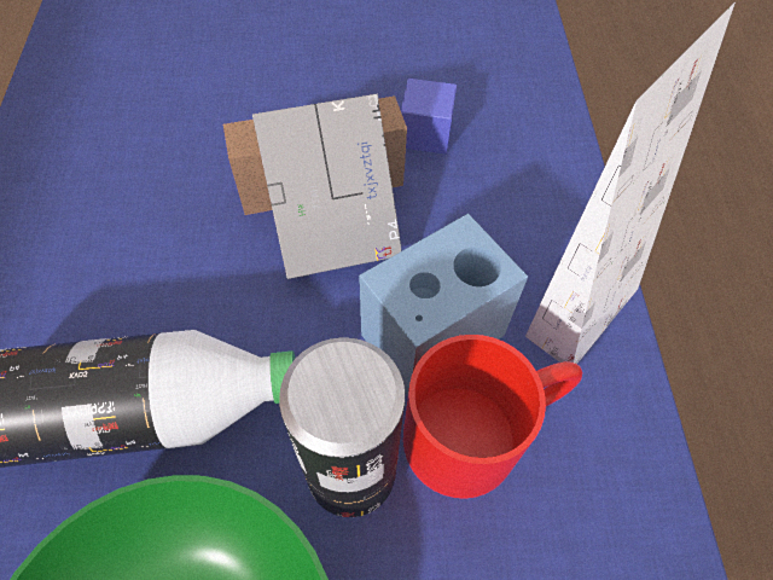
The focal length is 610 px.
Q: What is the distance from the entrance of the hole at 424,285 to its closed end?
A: 1.7 centimetres
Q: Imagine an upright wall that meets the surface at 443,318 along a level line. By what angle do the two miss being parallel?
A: 90 deg
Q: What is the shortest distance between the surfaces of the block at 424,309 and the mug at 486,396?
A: 0.4 centimetres
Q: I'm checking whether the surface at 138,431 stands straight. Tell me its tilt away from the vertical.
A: 27 deg
